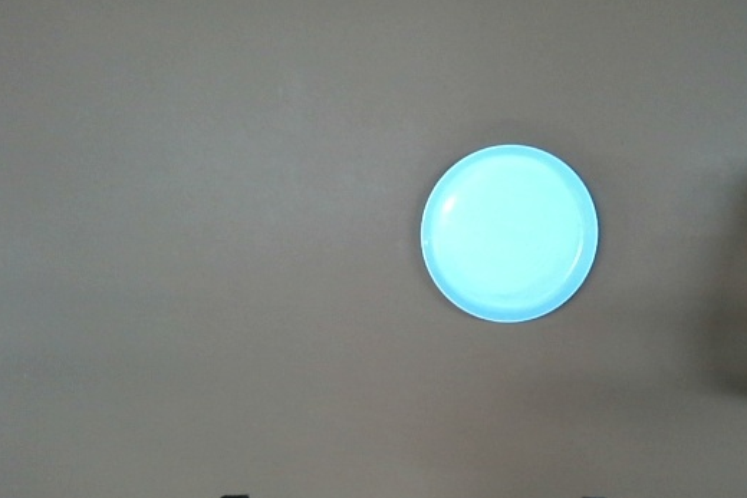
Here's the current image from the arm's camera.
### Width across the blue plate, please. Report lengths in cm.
18.4 centimeters

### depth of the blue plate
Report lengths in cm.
59.7 centimeters

